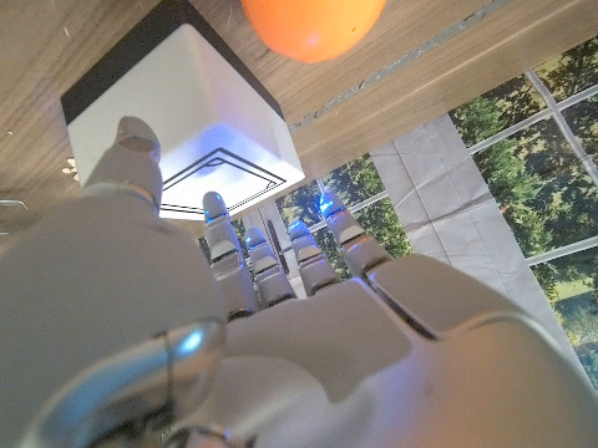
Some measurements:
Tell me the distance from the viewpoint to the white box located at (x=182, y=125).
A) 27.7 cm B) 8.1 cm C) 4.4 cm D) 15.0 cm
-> D) 15.0 cm
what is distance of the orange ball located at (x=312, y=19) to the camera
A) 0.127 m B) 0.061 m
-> A) 0.127 m
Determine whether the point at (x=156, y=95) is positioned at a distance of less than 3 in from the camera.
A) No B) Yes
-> A) No
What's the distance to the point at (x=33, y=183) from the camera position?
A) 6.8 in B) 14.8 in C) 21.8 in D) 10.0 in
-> D) 10.0 in
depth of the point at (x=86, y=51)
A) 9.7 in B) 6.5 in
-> B) 6.5 in
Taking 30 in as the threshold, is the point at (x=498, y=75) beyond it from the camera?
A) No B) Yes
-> A) No
